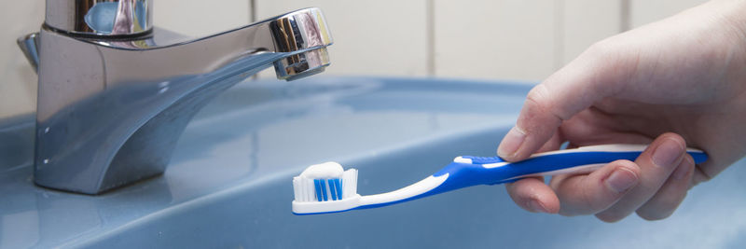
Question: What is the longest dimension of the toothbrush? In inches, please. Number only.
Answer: 7.6

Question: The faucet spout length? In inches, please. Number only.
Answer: 5.5

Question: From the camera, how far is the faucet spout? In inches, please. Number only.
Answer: 16.7

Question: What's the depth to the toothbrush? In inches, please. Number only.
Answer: 17.6

